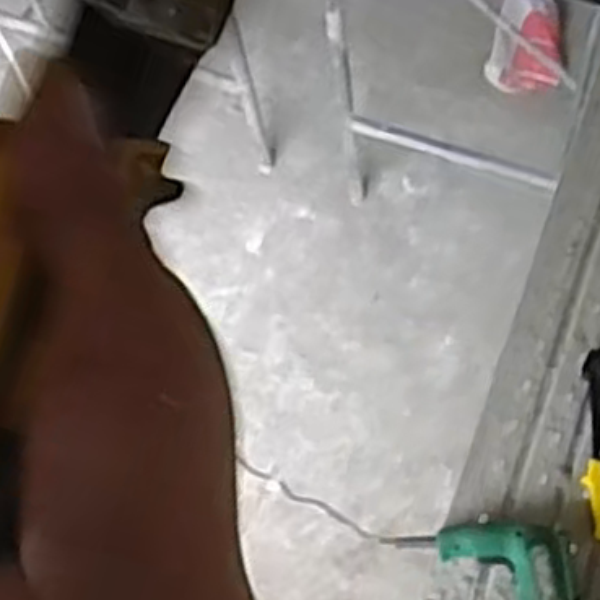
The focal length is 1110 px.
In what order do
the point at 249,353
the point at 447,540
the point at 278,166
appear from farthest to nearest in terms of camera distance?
the point at 278,166 > the point at 249,353 > the point at 447,540

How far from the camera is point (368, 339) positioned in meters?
2.53

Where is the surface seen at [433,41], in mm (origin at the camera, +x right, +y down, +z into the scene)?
(319, -614, 2655)

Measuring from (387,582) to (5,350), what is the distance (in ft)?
7.24

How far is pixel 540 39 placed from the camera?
8.598 ft

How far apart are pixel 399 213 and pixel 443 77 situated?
35.6 cm

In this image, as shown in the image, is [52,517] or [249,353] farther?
[249,353]

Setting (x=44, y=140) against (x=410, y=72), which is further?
(x=410, y=72)

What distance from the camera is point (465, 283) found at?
2586 mm

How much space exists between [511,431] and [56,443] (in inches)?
45.22

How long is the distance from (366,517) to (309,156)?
0.83 m

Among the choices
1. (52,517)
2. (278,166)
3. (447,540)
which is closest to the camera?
(52,517)

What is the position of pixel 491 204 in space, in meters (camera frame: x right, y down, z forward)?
(0.448, -0.224, 2.571)

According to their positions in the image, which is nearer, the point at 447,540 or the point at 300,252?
the point at 447,540

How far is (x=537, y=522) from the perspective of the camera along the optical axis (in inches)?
49.77

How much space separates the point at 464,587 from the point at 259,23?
1855mm

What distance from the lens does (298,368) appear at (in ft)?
8.15

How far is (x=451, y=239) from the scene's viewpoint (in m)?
2.60

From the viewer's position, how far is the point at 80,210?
239mm

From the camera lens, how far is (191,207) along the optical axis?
2633 mm

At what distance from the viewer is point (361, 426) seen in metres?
2.46

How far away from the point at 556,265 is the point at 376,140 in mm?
1254

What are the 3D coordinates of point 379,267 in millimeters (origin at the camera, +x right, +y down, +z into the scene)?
(184, -75, 2554)
